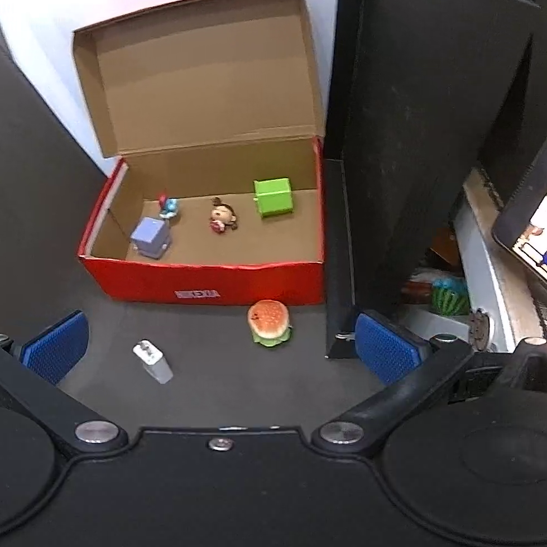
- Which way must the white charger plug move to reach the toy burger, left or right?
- right
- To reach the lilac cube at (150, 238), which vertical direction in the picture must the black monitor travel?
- down
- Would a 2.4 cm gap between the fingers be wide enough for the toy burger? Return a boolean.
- false
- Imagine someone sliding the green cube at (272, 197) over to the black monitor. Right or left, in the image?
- right
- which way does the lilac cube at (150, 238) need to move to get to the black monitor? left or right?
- right
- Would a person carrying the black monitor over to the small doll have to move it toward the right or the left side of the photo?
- left
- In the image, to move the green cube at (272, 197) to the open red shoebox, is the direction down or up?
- down
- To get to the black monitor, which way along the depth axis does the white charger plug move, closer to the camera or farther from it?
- closer
